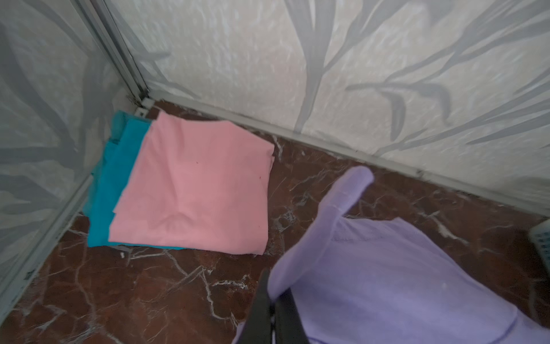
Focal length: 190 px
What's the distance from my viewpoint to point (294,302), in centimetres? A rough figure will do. Close to 7 cm.
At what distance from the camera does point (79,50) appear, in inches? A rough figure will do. Around 13 in.
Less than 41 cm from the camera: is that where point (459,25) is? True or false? true
